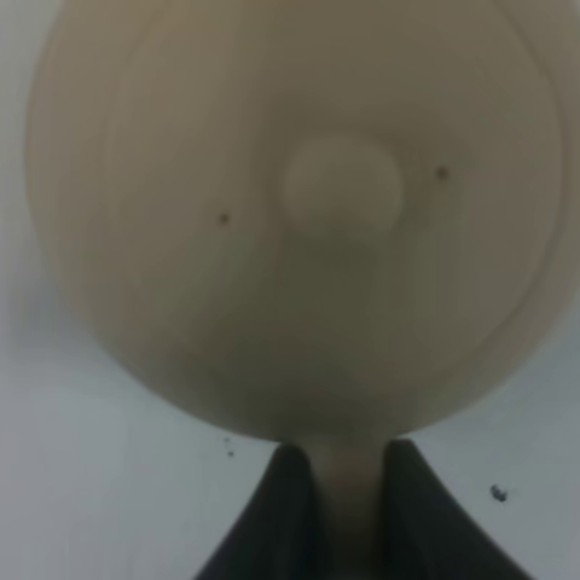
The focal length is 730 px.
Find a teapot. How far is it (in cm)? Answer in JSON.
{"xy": [323, 218], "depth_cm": 14.6}
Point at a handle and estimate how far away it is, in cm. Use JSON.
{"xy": [344, 508], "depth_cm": 10.7}
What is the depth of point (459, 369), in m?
0.16
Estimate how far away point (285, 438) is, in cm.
15.8
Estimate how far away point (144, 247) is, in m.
0.15
